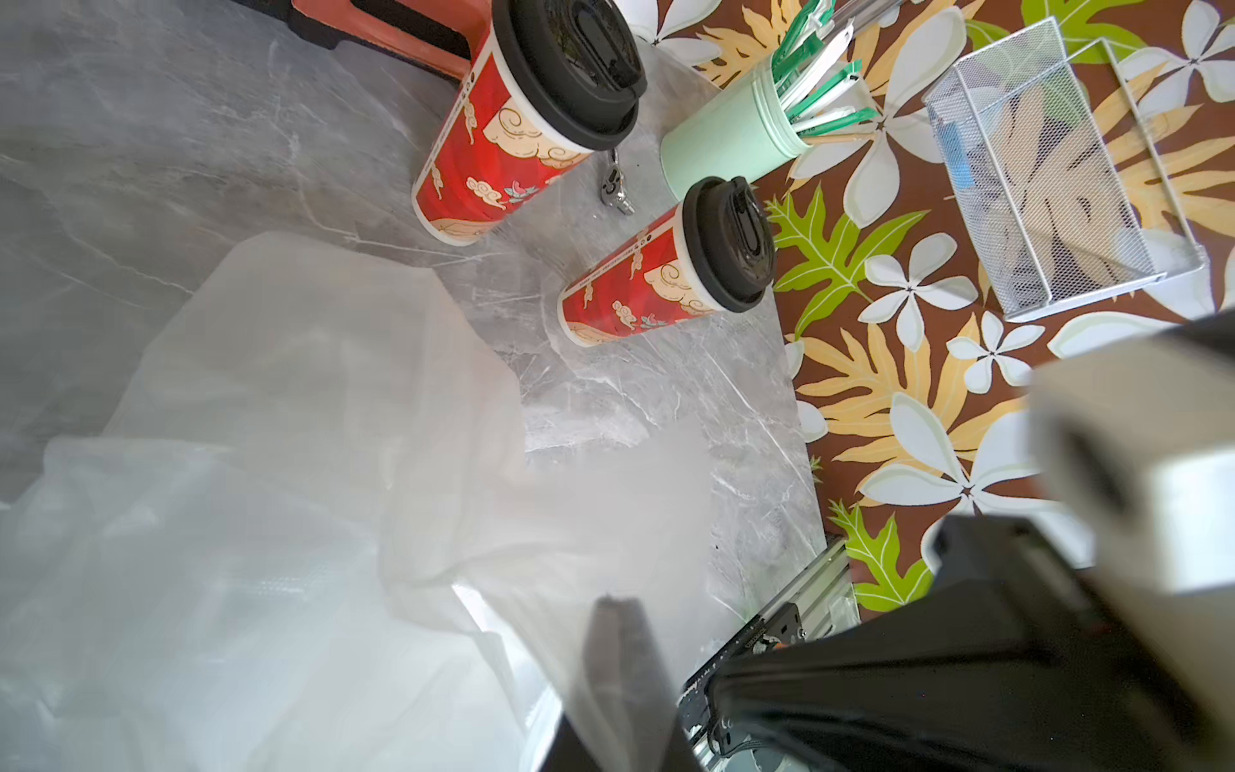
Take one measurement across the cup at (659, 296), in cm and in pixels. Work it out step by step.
Actual size ≈ 16.0 cm
Edges: (603, 342), (764, 213)
Apparent size = √((764 - 603)² + (342 - 213)²) = 206 px
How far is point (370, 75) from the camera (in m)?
0.323
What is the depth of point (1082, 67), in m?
0.490
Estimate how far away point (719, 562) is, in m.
0.503
